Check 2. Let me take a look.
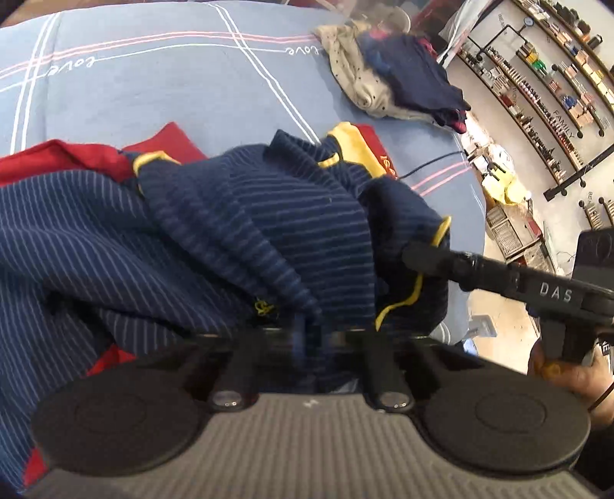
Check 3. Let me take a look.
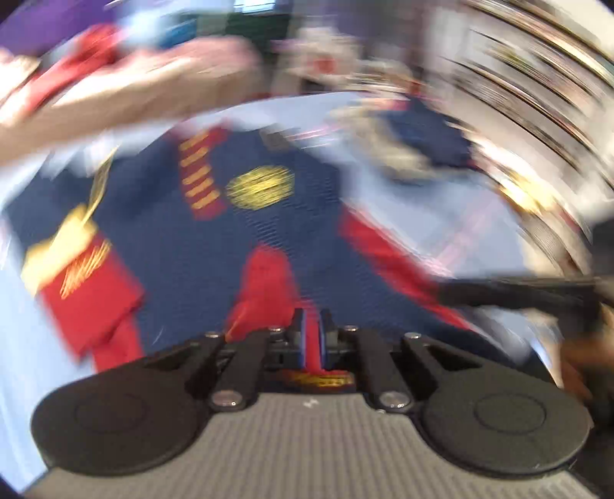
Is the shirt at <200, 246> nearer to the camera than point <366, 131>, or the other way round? The shirt at <200, 246>
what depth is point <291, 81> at Roughly 3.6 feet
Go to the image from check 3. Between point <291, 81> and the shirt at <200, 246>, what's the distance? Roughly 3.6 feet
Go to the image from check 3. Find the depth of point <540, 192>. Roughly 5.9 feet
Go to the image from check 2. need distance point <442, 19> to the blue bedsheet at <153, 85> Roughly 9.8 feet
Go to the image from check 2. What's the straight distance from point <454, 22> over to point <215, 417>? Roughly 10.0 feet
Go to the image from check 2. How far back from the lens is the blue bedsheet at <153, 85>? Roughly 0.6 feet
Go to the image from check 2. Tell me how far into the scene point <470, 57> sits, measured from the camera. Roughly 6.4 feet
